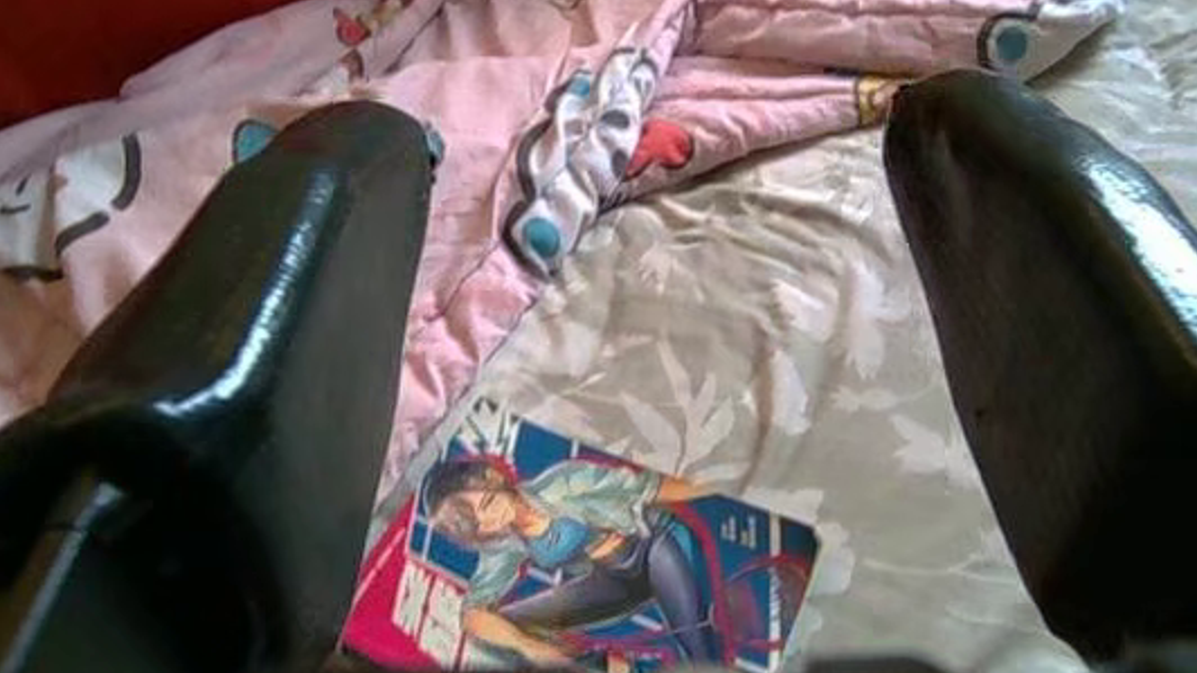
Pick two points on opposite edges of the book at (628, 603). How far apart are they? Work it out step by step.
Physical span ≈ 22.0 cm
Edge pixels: (393, 517), (780, 659)
Apparent span = √((780 − 393)² + (659 − 517)²) = 412 px
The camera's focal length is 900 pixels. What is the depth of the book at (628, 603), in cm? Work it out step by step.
Depth = focal length × physical span ÷ apparent span = 900 × 22.0 ÷ 412 = 48.1 cm
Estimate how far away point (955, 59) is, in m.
0.750
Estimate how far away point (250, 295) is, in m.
0.060
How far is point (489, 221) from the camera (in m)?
0.632
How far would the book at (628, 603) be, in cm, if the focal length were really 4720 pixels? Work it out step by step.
Depth = focal length × physical span ÷ apparent span = 4720 × 22.0 ÷ 412 = 252.0 cm
